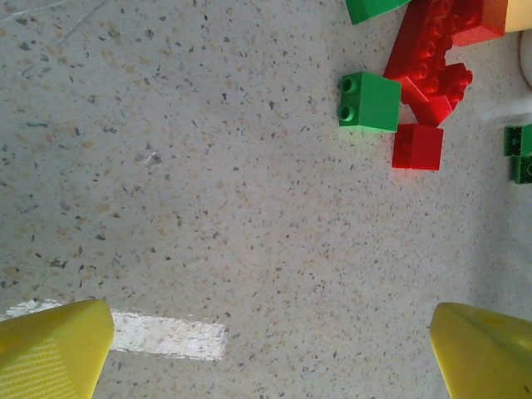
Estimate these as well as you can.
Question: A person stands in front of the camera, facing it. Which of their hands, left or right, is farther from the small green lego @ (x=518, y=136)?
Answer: Right.

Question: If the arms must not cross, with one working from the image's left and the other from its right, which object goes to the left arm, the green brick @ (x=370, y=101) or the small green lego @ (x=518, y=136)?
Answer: The green brick.

